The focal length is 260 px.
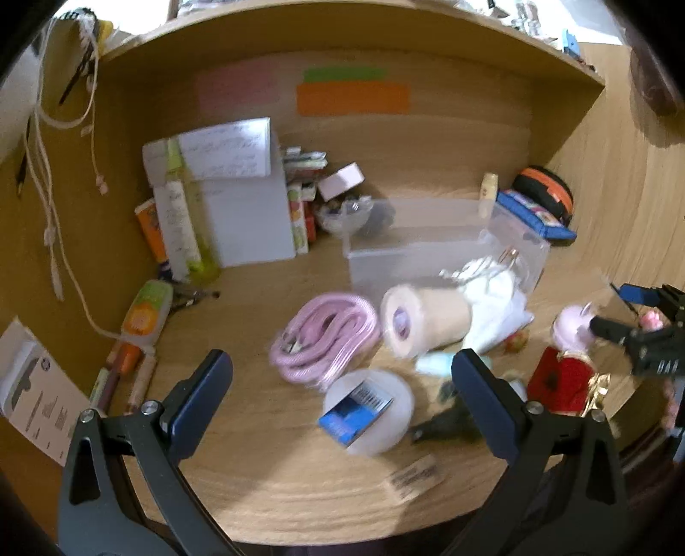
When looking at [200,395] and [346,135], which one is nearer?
[200,395]

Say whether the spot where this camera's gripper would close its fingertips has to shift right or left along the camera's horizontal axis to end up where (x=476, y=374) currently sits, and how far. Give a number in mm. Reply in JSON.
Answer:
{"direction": "right", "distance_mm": 49}

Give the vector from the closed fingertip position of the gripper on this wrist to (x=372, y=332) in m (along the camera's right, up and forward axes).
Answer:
(0.028, -0.018, 0.113)

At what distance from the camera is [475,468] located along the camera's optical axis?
137mm

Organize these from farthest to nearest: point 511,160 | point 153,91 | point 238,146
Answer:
point 511,160, point 153,91, point 238,146

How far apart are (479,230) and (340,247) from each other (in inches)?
9.68

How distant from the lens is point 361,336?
234 mm

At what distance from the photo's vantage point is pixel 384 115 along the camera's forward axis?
409mm

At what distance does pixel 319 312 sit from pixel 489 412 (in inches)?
8.29

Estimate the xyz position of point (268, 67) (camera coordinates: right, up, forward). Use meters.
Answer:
(-0.127, 0.359, 0.332)

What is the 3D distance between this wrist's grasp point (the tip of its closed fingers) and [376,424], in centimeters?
7.5

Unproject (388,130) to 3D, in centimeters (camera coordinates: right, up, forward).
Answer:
(8.4, 27.0, 42.6)

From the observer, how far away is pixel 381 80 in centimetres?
36.9

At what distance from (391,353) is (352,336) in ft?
0.143

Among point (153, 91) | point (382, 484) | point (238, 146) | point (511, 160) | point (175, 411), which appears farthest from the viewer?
point (511, 160)

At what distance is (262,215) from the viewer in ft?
1.184

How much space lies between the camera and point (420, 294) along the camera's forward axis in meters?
0.213

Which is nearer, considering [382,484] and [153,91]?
[382,484]

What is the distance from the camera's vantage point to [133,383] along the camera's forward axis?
19.9 centimetres

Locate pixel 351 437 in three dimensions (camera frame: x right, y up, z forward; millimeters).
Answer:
(6, -102, 145)

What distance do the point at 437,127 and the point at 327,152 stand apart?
0.221 m

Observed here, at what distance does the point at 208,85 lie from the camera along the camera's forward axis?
0.327 meters

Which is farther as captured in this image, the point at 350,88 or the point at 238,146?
the point at 350,88

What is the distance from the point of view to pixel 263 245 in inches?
15.20

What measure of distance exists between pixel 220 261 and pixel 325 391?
11.04 inches

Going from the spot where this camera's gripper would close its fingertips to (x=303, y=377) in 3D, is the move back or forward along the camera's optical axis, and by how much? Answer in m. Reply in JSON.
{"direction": "forward", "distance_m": 0.069}

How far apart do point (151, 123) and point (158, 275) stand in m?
0.267
